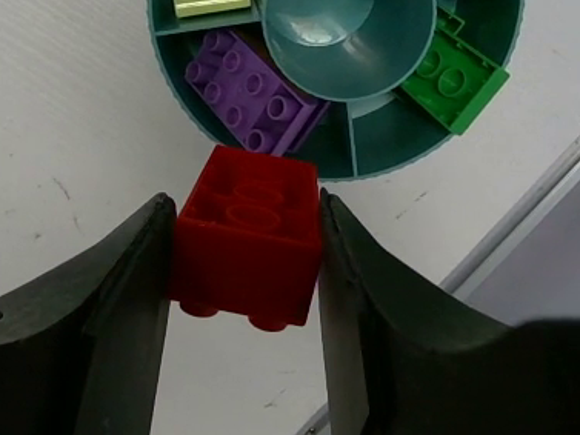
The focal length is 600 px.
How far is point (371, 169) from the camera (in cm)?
26.2
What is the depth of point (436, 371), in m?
0.045
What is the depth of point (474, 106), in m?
0.242
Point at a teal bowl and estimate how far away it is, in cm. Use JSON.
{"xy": [373, 129], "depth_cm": 28.6}
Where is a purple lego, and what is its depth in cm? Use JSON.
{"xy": [270, 117], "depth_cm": 23.7}
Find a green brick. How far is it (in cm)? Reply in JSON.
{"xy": [454, 82], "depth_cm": 25.0}
